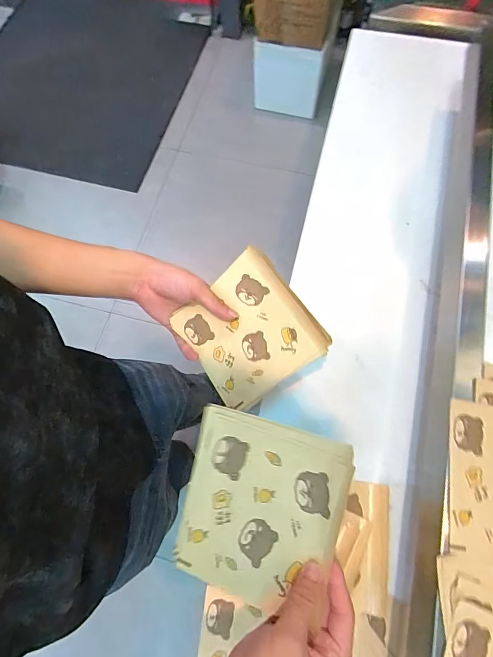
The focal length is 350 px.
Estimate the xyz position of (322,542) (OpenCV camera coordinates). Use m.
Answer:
(0.066, 0.184, 0.302)

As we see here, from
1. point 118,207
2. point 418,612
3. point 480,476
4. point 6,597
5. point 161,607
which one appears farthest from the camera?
point 118,207

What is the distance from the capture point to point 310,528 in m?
0.308

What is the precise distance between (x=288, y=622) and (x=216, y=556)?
0.266 feet

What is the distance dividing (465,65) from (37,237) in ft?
2.802

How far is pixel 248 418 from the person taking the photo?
1.110 ft

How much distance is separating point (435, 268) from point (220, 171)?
1.426 meters

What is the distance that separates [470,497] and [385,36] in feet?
3.069

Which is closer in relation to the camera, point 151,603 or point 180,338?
point 180,338

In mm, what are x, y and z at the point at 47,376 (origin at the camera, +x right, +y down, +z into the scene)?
(-168, 41, 298)

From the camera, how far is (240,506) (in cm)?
32.6

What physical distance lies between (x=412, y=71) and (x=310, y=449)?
872 mm

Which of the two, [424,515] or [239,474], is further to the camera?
[424,515]

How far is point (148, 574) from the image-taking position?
3.561 ft

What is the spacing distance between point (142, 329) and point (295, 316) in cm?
113.8

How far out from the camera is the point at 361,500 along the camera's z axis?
1.483 ft

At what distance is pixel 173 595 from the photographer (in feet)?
3.448

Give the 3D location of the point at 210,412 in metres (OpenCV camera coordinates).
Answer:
(-0.035, 0.083, 0.346)

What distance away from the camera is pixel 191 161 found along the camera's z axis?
1.754 meters

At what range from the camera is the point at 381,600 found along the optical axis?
16.28 inches

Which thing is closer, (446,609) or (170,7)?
(446,609)

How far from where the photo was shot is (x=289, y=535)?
0.311 metres

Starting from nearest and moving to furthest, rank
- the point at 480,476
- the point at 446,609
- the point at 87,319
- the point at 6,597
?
the point at 6,597 → the point at 446,609 → the point at 480,476 → the point at 87,319
